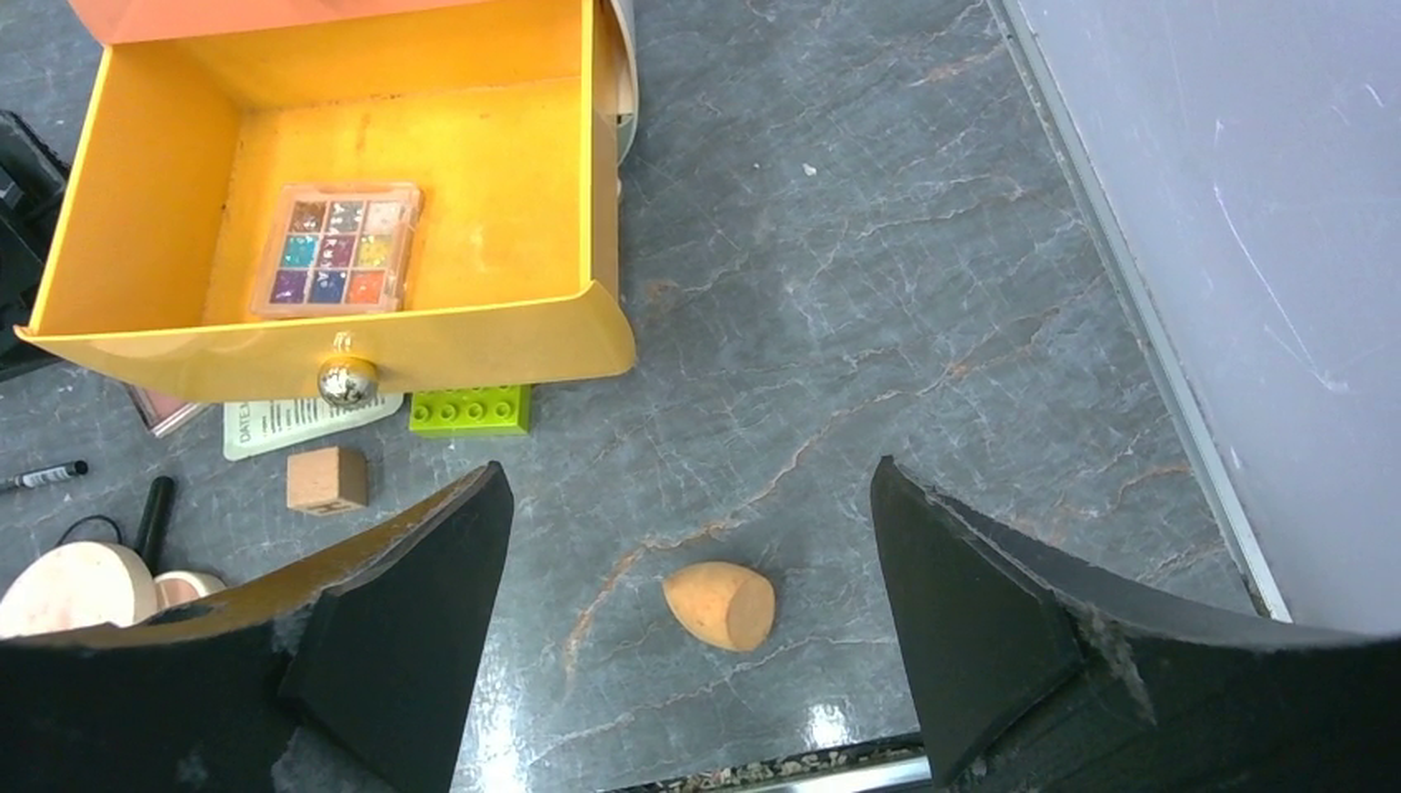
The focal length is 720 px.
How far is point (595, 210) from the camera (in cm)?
26.4
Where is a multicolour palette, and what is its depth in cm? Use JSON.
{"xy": [331, 248], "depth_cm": 34.4}
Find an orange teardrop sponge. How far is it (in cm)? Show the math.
Location: (721, 605)
Opposite edges: (669, 607), (775, 607)
Size in pixels = 775 - 669 = 106 px
Real size ~ 5.2 cm
Distance from the camera = focal length * real size / size in pixels = 720 * 5.2 / 106 = 35.3 cm
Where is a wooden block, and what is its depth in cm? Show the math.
Location: (326, 479)
Opposite edges: (327, 448), (327, 514)
Size in pixels = 514 - 448 = 66 px
Real size ~ 3.7 cm
Distance from the camera = focal length * real size / size in pixels = 720 * 3.7 / 66 = 40.4 cm
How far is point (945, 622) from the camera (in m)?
0.106
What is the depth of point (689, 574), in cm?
35.0
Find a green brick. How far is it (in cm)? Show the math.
Location: (471, 408)
Opposite edges: (410, 412), (530, 410)
Size in pixels = sqrt((530 - 410)**2 + (412 - 410)**2) = 120 px
Real size ~ 6.9 cm
Distance from the camera = focal length * real size / size in pixels = 720 * 6.9 / 120 = 41.4 cm
